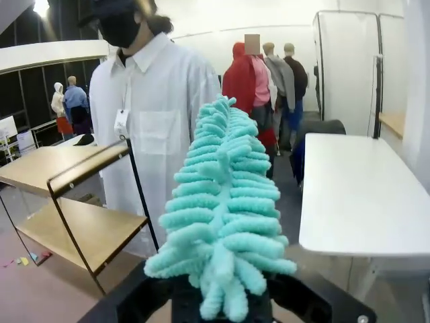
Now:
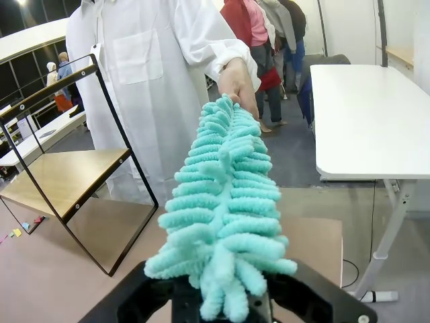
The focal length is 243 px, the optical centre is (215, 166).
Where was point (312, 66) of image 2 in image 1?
[307, 135]
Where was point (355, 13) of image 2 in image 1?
[354, 77]
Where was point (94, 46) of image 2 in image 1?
[121, 111]
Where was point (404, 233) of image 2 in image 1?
[378, 293]
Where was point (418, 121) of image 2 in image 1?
[395, 202]
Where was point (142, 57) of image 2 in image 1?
[164, 133]
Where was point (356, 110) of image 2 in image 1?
[340, 190]
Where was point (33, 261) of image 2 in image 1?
[45, 293]
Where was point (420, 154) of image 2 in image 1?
[389, 235]
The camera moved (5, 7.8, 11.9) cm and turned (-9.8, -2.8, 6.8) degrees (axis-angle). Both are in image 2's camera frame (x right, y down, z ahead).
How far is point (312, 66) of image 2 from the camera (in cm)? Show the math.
Same point in image 1: (307, 135)
Lens distortion: too large to triangulate
Estimated depth ≈ 129.3 cm
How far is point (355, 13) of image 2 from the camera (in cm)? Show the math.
Same point in image 1: (354, 77)
Lens distortion: too large to triangulate
Estimated depth ≈ 235.4 cm
